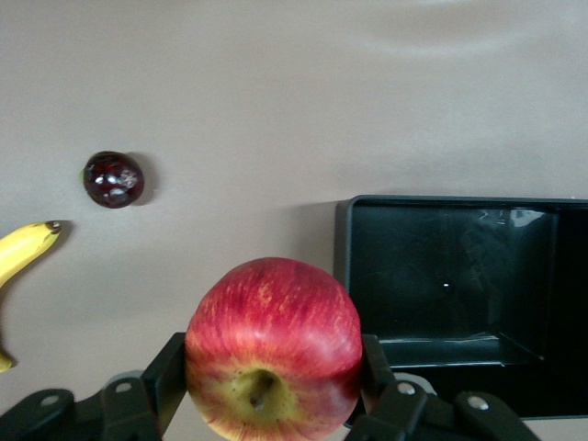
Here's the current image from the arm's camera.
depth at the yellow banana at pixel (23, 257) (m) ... 0.39
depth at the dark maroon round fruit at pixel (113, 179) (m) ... 0.37
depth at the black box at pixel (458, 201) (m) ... 0.39
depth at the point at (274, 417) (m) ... 0.13
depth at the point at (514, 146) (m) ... 0.45
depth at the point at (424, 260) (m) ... 0.46
